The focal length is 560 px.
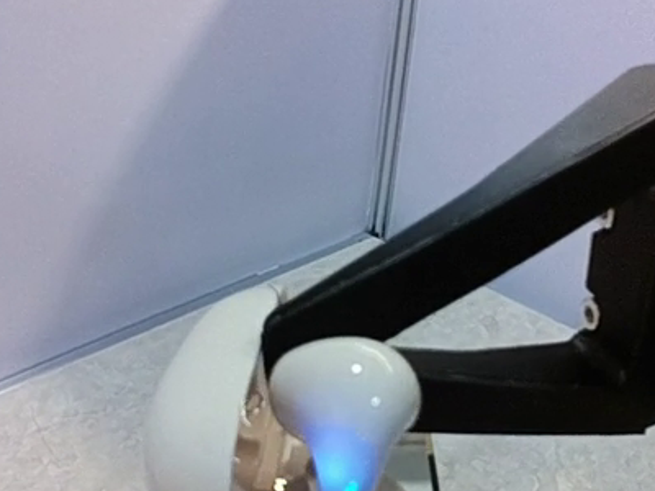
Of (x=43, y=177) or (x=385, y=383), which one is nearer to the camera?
(x=385, y=383)

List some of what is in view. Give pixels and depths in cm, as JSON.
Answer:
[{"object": "white earbud", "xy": [343, 405], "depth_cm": 6.0}]

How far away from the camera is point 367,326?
0.074 metres

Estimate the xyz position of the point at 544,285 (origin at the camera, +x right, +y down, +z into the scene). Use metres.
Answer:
(0.361, 0.064, 0.879)

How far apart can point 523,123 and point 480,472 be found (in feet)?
1.811

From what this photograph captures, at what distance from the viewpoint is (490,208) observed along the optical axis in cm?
7.1

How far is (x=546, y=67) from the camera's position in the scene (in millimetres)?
789

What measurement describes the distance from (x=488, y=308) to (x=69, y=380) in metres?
0.606

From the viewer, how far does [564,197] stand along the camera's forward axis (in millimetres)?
71

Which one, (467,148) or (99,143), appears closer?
(99,143)

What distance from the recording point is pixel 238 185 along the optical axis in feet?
2.620

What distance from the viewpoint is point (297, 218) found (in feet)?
3.013

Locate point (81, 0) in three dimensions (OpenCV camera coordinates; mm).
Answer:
(-265, -267, 526)

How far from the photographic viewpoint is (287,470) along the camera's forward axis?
69mm

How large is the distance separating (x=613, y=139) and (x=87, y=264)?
2.203 ft

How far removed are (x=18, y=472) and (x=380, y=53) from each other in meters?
0.832

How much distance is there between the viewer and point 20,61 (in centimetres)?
50.1

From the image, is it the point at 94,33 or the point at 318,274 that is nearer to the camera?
the point at 94,33
